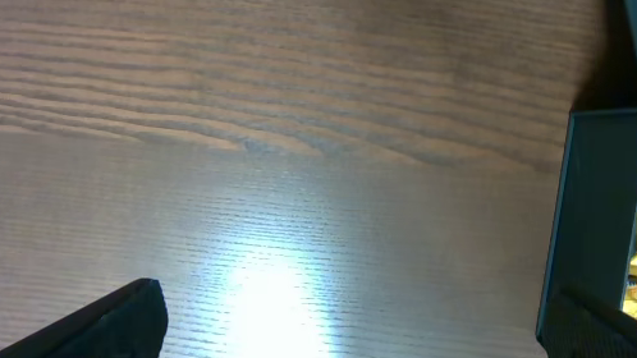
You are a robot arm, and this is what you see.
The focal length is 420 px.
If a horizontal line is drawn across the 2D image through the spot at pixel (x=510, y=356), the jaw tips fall above it.
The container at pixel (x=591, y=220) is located 24.1 cm from the end effector's fingertips.
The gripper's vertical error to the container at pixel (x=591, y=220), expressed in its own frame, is 8.7 cm down.
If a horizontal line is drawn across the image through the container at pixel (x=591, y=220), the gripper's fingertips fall below it.
